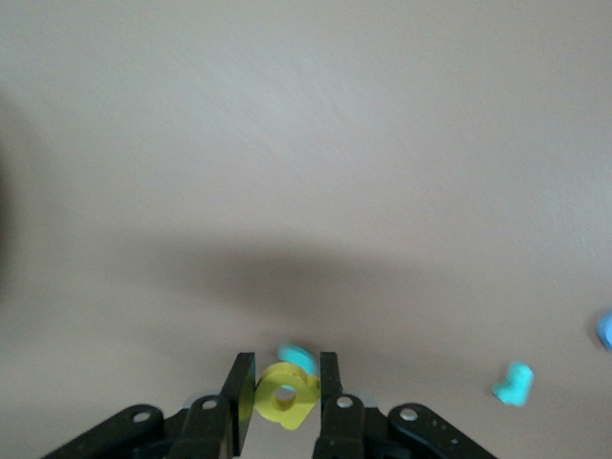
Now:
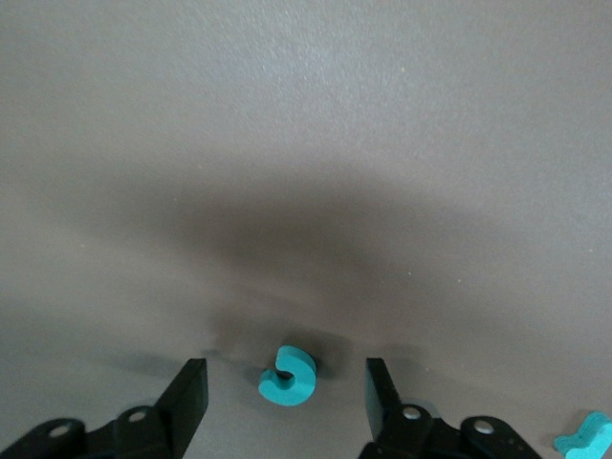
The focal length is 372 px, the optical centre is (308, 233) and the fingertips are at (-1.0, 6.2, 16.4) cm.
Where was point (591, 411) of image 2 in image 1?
[512, 361]
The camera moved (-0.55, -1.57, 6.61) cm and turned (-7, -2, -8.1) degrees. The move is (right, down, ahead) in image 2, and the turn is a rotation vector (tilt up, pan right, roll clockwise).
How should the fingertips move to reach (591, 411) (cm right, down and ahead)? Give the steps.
Match in image 1: (512, 361)
Lens distortion: small
Corrected for the turn = (512, 361) rotated by (7, 2, 8.1) degrees = (504, 341)
Parallax in x = 504 - 591 = -87 px
Pixels from centre = 504 - 308 = 196 px
Depth = (focal length * move right - pixels from centre * move ahead) / parallax = (372 * (-0.55) - 196 * 6.61) / (-87) = (-204.6 - 1295.56) / (-87) = -1500.16 / (-87) = 17.2 cm
Right of the camera = (x - centre x) * depth / focal length = (591 - 308) * 17.2 / 372 = 13.1 cm
Down from the camera = (y - centre y) * depth / focal length = (411 - 233) * 17.2 / 372 = 8.2 cm
From the fingertips = (right, down, depth) - fingertips = (13.1, 8.2, 17.2) - (-1.0, 6.2, 16.4) = (14.1, 2.0, 0.8) cm
Would closing now pinch that exact spot? no
